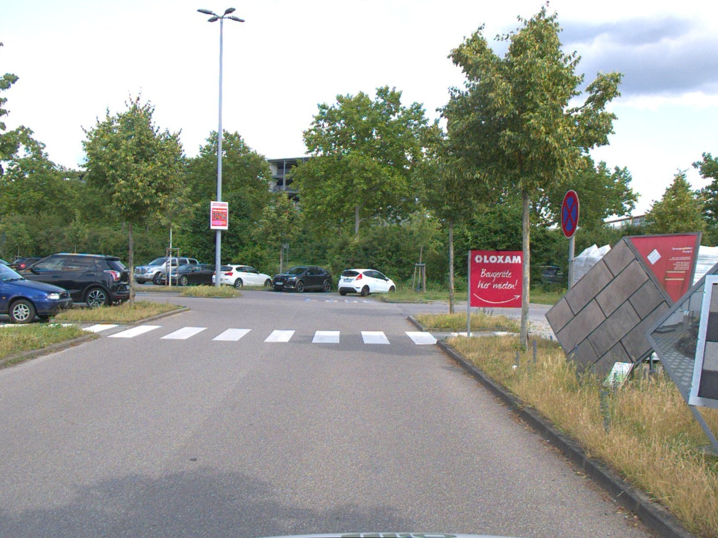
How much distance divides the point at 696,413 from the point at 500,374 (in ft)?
11.8

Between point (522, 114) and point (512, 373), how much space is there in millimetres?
4012

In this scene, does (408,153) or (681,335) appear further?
(408,153)

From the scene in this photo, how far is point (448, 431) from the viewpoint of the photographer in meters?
6.64

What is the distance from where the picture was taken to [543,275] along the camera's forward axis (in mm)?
45048

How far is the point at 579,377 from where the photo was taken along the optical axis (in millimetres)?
7866

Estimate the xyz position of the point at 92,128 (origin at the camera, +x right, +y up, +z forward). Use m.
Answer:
(-7.29, 3.67, 19.83)

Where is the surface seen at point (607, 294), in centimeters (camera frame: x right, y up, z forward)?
(272, -27, 793)

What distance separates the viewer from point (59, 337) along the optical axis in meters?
12.4

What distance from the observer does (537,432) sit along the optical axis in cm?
666

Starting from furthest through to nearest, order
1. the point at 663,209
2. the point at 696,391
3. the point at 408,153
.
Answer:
the point at 408,153 > the point at 663,209 > the point at 696,391

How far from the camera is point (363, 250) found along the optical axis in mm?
50114

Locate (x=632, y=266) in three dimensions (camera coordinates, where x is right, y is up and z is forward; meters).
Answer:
(2.93, 0.03, 7.77)

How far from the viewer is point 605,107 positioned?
466 inches

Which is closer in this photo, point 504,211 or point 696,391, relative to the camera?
point 696,391

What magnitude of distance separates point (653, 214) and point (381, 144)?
28.1 m

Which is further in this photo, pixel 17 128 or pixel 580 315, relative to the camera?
pixel 17 128

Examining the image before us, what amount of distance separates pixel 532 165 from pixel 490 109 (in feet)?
3.58

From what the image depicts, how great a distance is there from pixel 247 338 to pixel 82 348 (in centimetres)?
332

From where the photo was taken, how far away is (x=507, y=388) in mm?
8467

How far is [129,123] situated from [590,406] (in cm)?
1666

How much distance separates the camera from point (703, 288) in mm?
5327

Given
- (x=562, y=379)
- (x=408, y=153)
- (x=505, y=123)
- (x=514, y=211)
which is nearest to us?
(x=562, y=379)
